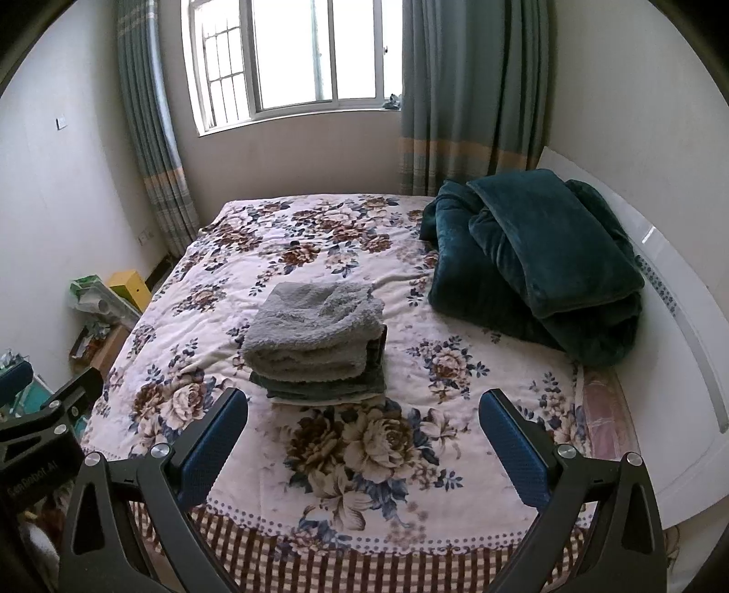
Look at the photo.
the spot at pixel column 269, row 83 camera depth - 1384 mm
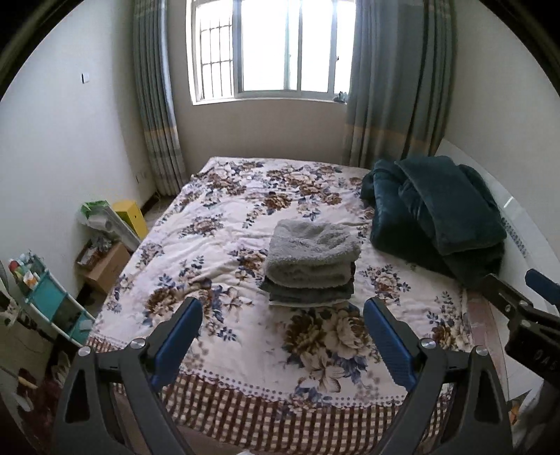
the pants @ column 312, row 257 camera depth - 611 mm
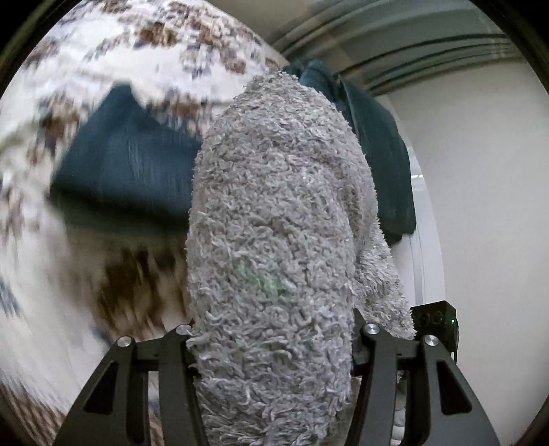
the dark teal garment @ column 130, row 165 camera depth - 243 mm
